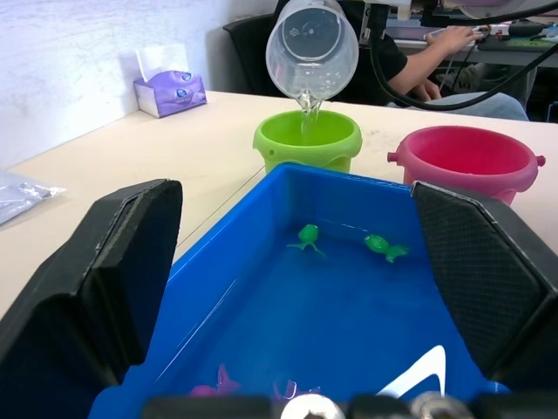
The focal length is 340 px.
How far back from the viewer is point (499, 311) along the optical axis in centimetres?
6.4

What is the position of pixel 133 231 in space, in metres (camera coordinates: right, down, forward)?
(-0.028, 0.005, 0.065)

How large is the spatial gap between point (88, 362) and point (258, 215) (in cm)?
24.8

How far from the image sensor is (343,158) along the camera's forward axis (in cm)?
36.1

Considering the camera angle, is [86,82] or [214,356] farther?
[86,82]

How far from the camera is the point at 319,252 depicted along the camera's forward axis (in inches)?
13.08

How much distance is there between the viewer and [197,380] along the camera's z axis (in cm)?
23.0

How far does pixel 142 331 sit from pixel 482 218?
0.072 meters

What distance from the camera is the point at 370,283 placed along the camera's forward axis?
0.293 meters

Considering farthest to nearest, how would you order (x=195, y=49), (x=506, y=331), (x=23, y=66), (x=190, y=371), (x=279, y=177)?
(x=195, y=49)
(x=23, y=66)
(x=279, y=177)
(x=190, y=371)
(x=506, y=331)

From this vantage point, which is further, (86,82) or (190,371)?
(86,82)

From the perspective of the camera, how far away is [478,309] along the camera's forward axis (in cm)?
6.9

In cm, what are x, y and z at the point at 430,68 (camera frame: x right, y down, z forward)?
(41.1, -38.2, 94.3)

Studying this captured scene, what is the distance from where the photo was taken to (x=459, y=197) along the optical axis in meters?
0.076

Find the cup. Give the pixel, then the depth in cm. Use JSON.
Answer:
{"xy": [312, 47], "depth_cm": 38.4}

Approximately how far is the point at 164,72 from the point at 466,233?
31.64 inches

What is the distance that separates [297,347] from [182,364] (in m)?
0.082

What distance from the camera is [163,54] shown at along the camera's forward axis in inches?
31.89
